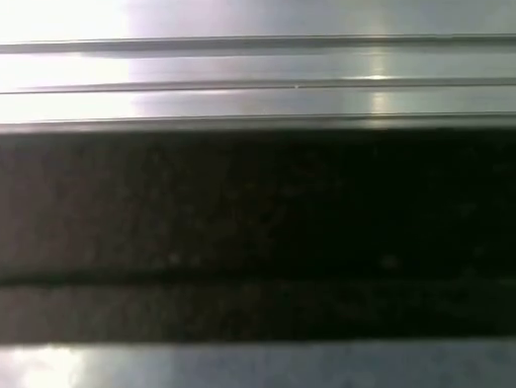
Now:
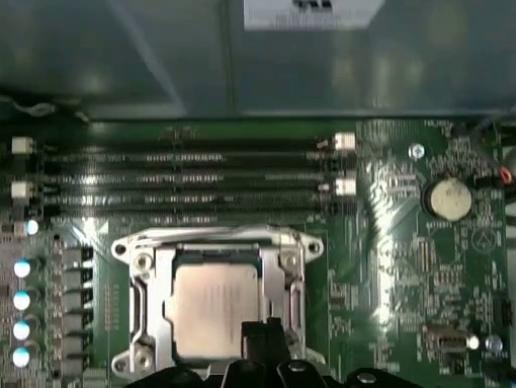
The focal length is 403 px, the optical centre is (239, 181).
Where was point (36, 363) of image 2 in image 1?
out of view
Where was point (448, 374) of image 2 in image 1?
out of view
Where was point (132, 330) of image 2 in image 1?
out of view
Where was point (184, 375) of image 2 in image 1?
on the gripper
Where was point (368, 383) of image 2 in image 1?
on the gripper
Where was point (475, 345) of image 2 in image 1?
out of view
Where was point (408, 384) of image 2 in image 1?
on the gripper
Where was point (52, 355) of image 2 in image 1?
out of view
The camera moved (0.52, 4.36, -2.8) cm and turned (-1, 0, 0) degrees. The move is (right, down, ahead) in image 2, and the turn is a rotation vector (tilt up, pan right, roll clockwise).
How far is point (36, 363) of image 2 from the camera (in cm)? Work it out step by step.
In image 1: out of view, so can't triangulate
Depth by eye ≈ 19.3 cm
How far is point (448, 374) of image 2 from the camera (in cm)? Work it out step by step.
In image 1: out of view, so can't triangulate
Depth by eye ≈ 19.4 cm
